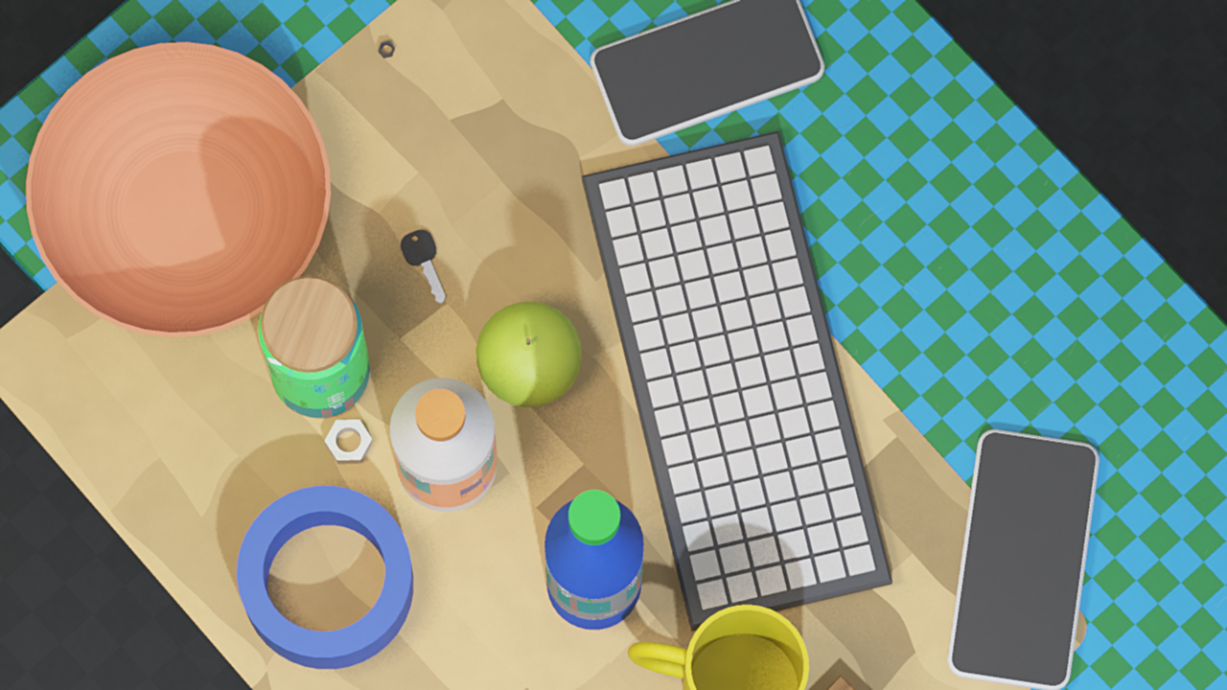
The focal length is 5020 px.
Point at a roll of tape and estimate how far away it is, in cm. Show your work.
Pixel: (303, 517)
Opposite edges: (295, 492), (357, 663)
Size in pixels = sqrt((357 - 295)^2 + (663 - 492)^2) = 182 px
Actual size: about 11.3 cm
Depth = focal length * actual size / size in pixels = 5020 * 11.3 / 182 = 311.7 cm
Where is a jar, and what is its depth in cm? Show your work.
Pixel: (314, 347)
Opposite edges: (266, 359), (364, 334)
Size in pixels = sqrt((364 - 266)^2 + (359 - 334)^2) = 101 px
Actual size: about 6.2 cm
Depth = focal length * actual size / size in pixels = 5020 * 6.2 / 101 = 308.2 cm
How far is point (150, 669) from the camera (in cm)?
395.9
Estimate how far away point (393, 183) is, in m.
3.215
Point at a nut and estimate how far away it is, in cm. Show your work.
Pixel: (343, 428)
Opposite edges: (335, 421), (361, 462)
Size in pixels = sqrt((361 - 335)^2 + (462 - 421)^2) = 49 px
Actual size: about 3.1 cm
Depth = focal length * actual size / size in pixels = 5020 * 3.1 / 49 = 317.6 cm
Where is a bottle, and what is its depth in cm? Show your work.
Pixel: (593, 561)
Opposite edges: (545, 560), (642, 560)
Size in pixels = 642 - 545 = 97 px
Actual size: about 5.8 cm
Depth = focal length * actual size / size in pixels = 5020 * 5.8 / 97 = 300.2 cm
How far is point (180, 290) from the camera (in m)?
3.191
